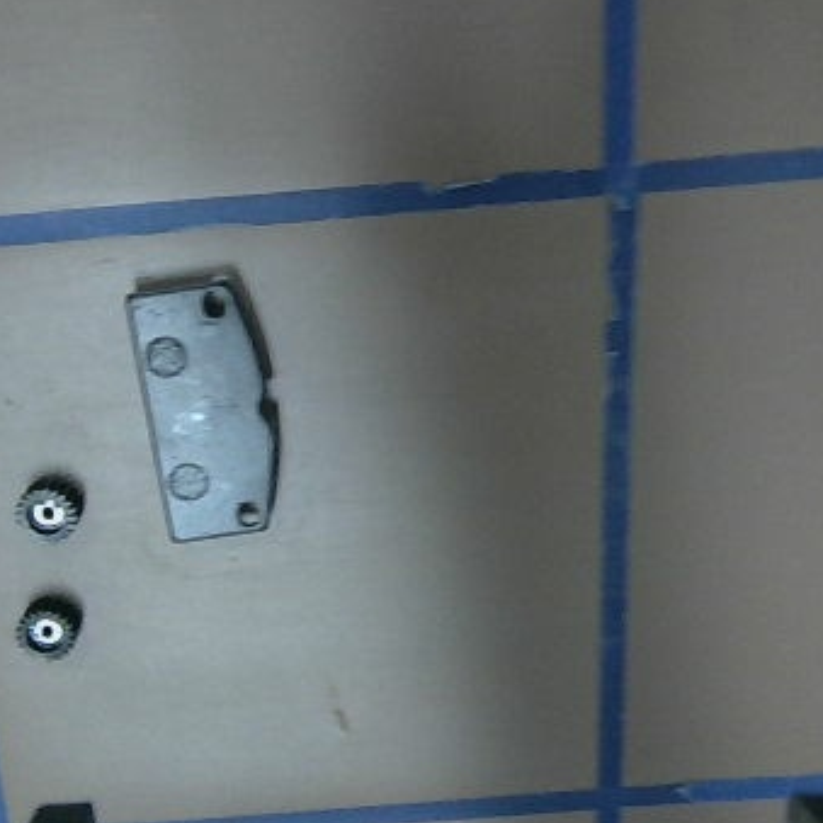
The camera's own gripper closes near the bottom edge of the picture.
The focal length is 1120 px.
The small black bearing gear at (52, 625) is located 12 inches from the end effector's fingertips.
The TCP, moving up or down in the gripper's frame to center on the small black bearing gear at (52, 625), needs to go 2 inches down.
